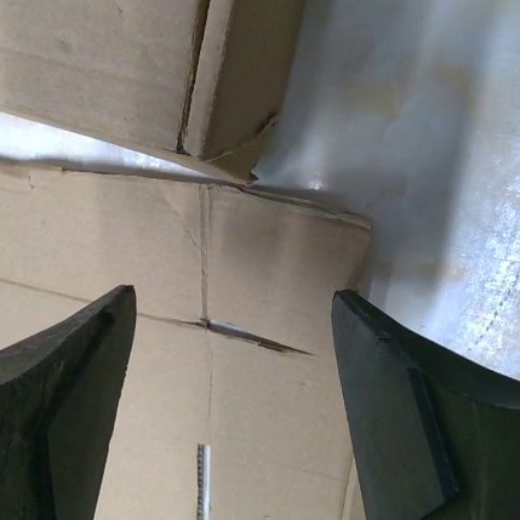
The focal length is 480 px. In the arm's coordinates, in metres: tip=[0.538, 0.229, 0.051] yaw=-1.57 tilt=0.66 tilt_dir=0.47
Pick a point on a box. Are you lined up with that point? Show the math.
Box: at (149, 46)
Going straight down, the gripper lands at: (252, 268)
Error right in the image ≈ -0.002 m
Error up in the image ≈ 0.070 m
Image right, in the arm's axes = (cos(yaw), sin(yaw)) = (cos(-1.57), sin(-1.57)) = (0.001, -1.000)
Image up, in the arm's axes = (-sin(yaw), cos(yaw)) = (1.000, 0.001)
Move = error right · image right + error up · image up = -0.002 · (0.001, -1.000) + 0.070 · (1.000, 0.001) = (0.070, 0.002) m
Goal = tip + move = (0.538, 0.229) + (0.070, 0.002) = (0.608, 0.231) m
Distance to move = √(0.070² + 0.002²) = 0.070 m
Lined up (within 0.02 m)? 0.070 ≥ 0.02, so no
